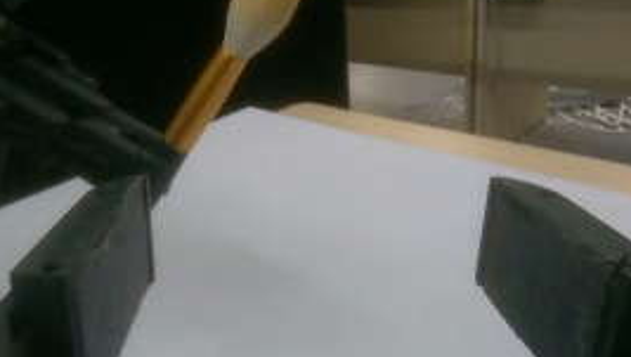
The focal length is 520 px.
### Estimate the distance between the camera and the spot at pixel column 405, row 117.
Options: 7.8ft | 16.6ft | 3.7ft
7.8ft

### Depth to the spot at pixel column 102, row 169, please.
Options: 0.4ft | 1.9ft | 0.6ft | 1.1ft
0.6ft

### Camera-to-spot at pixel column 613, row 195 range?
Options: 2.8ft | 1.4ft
1.4ft

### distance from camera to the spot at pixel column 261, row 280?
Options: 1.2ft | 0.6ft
1.2ft

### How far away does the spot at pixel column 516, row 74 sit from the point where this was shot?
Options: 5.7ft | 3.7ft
5.7ft

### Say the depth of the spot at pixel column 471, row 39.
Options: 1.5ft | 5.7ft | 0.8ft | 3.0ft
5.7ft

